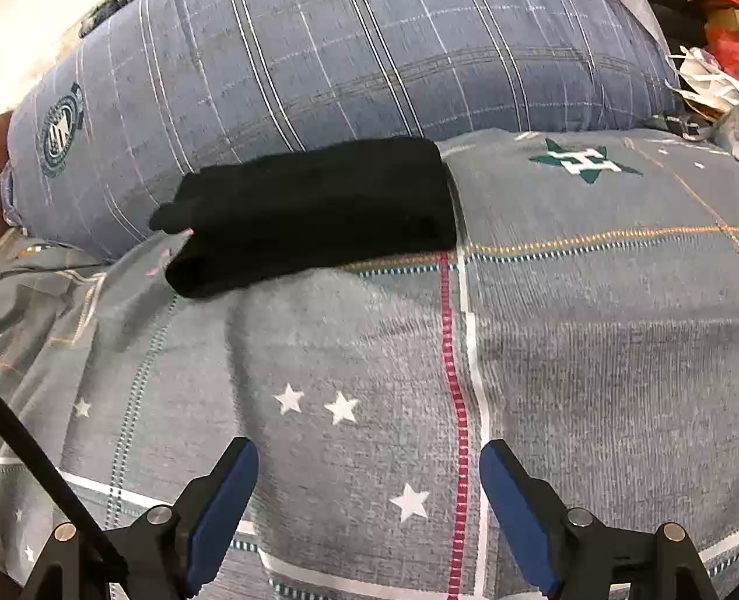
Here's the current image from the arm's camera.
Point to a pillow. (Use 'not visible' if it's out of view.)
(350, 56)

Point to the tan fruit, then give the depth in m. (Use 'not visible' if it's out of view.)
not visible

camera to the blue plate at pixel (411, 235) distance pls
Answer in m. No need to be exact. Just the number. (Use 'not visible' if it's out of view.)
not visible

